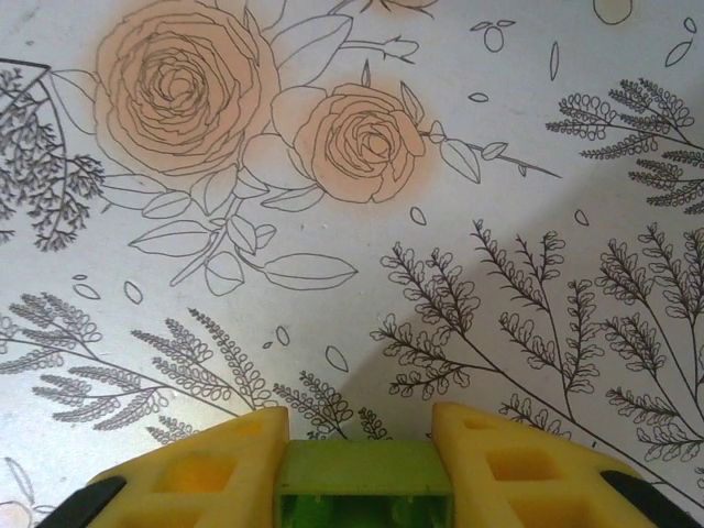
| Euclidean distance the lime green lego @ x=363, y=484 to the spot at x=326, y=183 (mm) | 61 |
| depth of the lime green lego @ x=363, y=484 (mm) | 77 |
| distance from camera to the spot at x=289, y=400 (mm) | 97 |
| viewer distance to the spot at x=318, y=81 (mm) | 95 |
| distance camera to the spot at x=69, y=98 (mm) | 93 |
| the spot at x=510, y=143/the spot at x=330, y=492 farther from lens | spot at x=510, y=143 |
